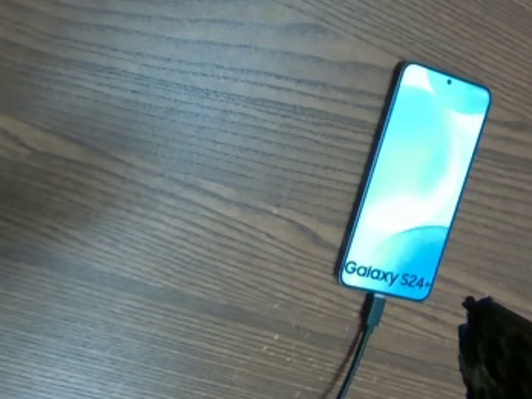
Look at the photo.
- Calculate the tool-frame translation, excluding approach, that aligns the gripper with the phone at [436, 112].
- right: 164 mm / down: 51 mm
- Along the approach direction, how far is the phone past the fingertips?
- approximately 243 mm
